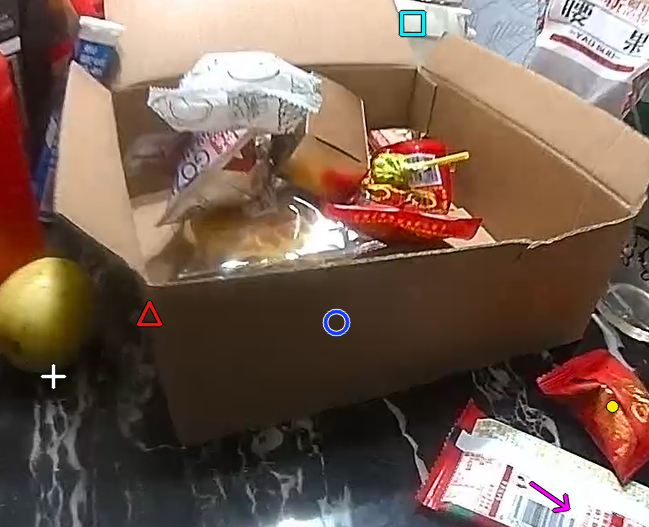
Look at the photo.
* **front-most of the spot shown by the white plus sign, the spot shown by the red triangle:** The spot shown by the red triangle.
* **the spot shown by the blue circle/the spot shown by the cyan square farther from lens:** The spot shown by the cyan square.
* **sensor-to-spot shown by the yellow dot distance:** 22.1 cm.
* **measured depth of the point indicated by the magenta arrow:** 19.4 cm.
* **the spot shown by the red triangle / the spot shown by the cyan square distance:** 55.7 cm.
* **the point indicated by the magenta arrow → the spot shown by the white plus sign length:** 25.1 cm.
